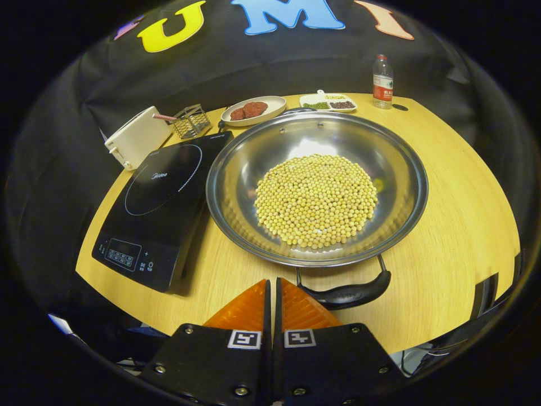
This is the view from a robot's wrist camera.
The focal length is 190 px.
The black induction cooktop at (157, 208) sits 24.5 cm from the camera.
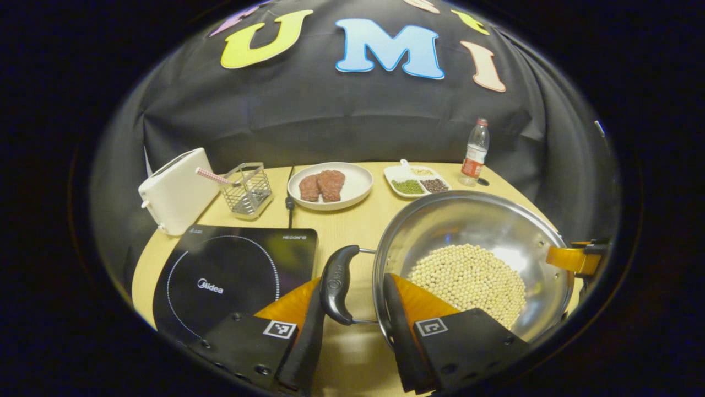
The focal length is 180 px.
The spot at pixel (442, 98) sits 47.5 cm from the camera.
